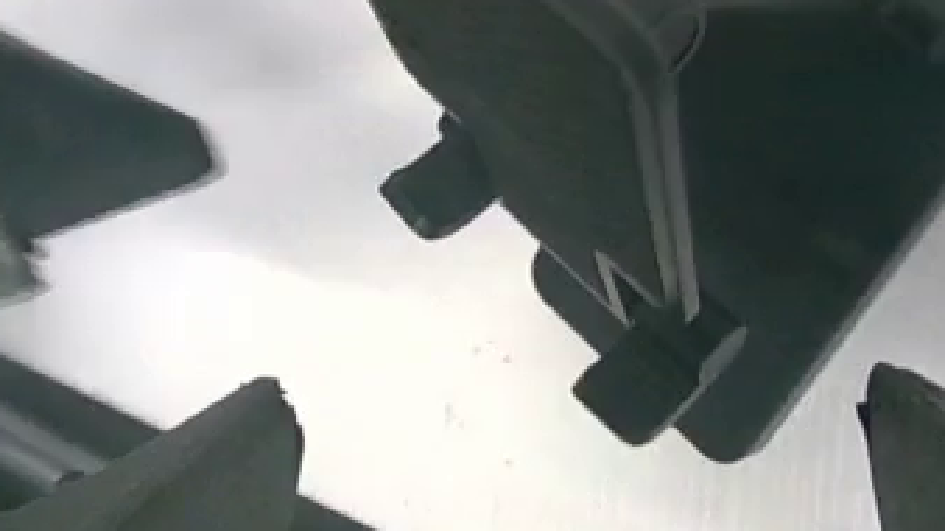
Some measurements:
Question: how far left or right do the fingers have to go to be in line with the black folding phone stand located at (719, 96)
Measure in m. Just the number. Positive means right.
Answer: 0.028

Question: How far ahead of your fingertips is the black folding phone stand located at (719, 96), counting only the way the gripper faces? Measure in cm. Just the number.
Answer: 8.9

